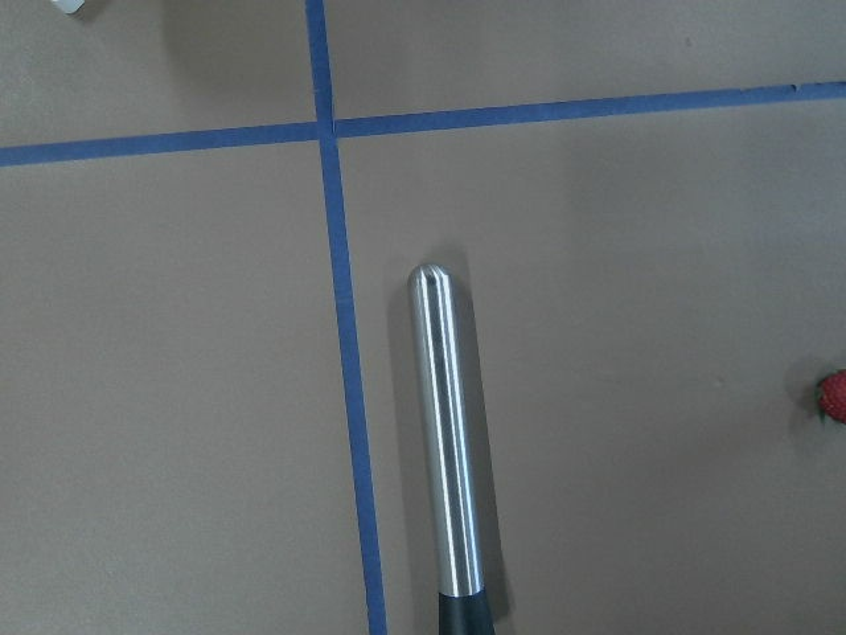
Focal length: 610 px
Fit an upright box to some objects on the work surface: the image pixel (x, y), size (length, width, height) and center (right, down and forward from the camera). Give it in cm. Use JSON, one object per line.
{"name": "silver metal rod", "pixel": [431, 287], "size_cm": [17.2, 2.4, 1.7], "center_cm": [1.2, 5.9, 32.9]}

